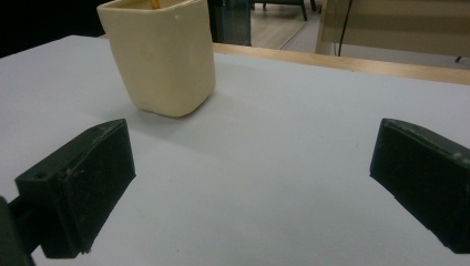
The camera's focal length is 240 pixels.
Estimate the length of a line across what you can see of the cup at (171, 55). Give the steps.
True size ≈ 10.0 cm
Opposite edges: (115, 62), (212, 50)
Size in pixels = √((212 - 115)² + (62 - 50)²) = 98 px
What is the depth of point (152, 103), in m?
0.261
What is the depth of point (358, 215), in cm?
16.4
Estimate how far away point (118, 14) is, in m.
0.206
